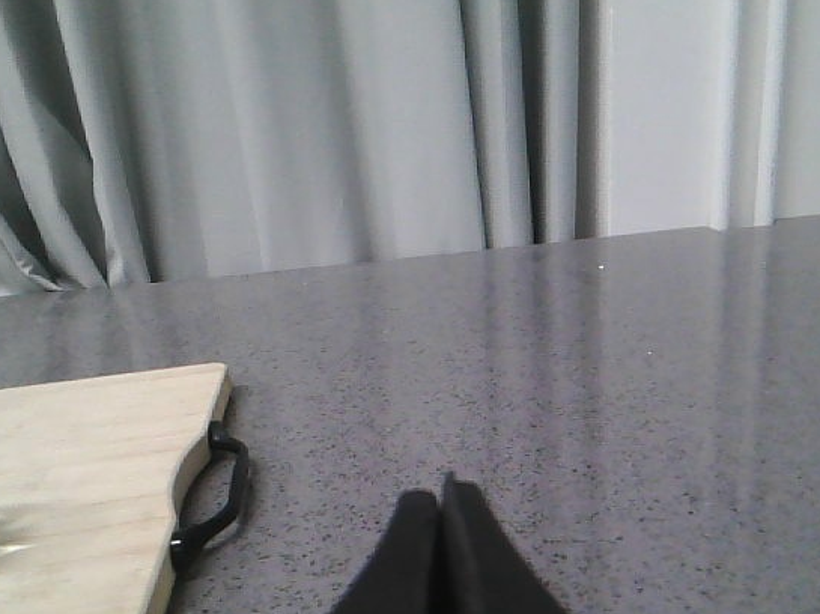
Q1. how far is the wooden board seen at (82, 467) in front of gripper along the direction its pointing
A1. about 202 mm

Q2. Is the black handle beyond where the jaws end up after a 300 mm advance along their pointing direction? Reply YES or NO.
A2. NO

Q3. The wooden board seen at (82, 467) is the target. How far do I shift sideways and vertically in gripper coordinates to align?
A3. 165 mm to the left and 104 mm down

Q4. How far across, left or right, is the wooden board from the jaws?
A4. 165 mm to the left

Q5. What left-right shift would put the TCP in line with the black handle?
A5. 98 mm to the left

